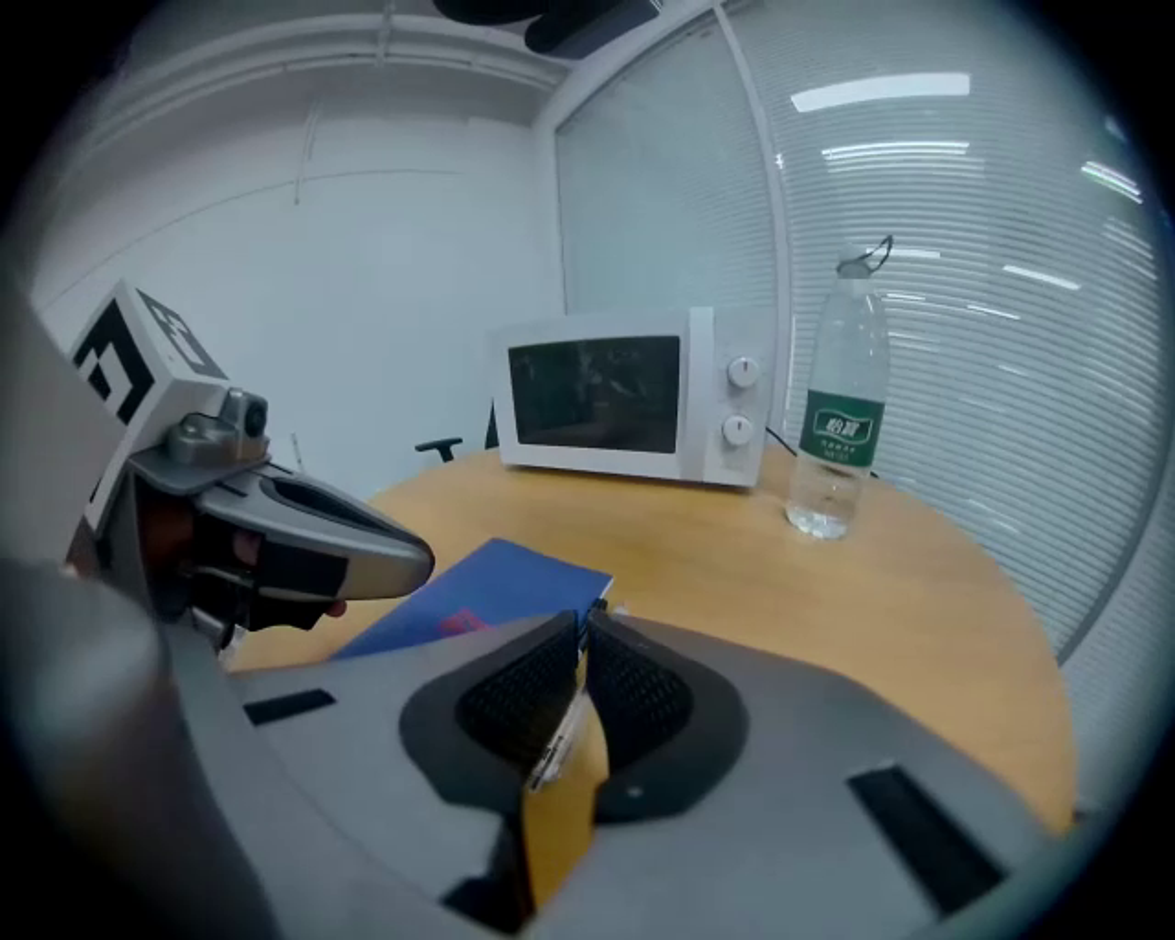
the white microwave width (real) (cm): 22.9
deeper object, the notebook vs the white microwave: white microwave
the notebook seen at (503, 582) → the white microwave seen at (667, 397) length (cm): 30.3
